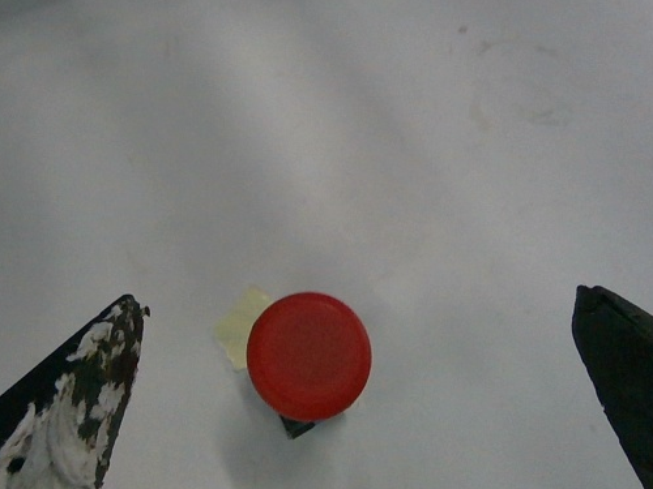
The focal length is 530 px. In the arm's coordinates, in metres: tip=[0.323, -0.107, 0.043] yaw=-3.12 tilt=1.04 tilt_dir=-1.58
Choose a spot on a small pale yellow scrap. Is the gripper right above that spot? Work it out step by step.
Small pale yellow scrap: pixel (235, 325)
Where the gripper would land: (342, 375)
Offset right in the image ≈ -0.041 m
Offset up in the image ≈ 0.034 m
Image right, in the arm's axes = (cos(yaw), sin(yaw)) = (cos(-3.12), sin(-3.12)) = (-1.000, -0.022)
Image up, in the arm's axes = (-sin(yaw), cos(yaw)) = (0.022, -1.000)
Move = offset right × image right + offset up × image up = -0.041 × (-1.000, -0.022) + 0.034 × (0.022, -1.000) = (0.042, -0.033) m
Goal = tip + move = (0.323, -0.107) + (0.042, -0.033) = (0.365, -0.140) m
Distance to move = √(0.042² + (-0.033)²) = 0.053 m
Lined up (within 0.02 m)? 0.053 ≥ 0.02, so no
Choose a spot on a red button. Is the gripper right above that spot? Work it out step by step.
Red button: pixel (307, 355)
Where the gripper would land: (342, 375)
Offset right in the image ≈ -0.010 m
Offset up in the image ≈ 0.005 m
Image right, in the arm's axes = (cos(yaw), sin(yaw)) = (cos(-3.12), sin(-3.12)) = (-1.000, -0.022)
Image up, in the arm's axes = (-sin(yaw), cos(yaw)) = (0.022, -1.000)
Move = offset right × image right + offset up × image up = -0.010 × (-1.000, -0.022) + 0.005 × (0.022, -1.000) = (0.010, -0.005) m
Goal = tip + move = (0.323, -0.107) + (0.010, -0.005) = (0.333, -0.112) m
Distance to move = √(0.010² + (-0.005)²) = 0.011 m
Lined up (within 0.02 m)? 0.011 < 0.02, so yes
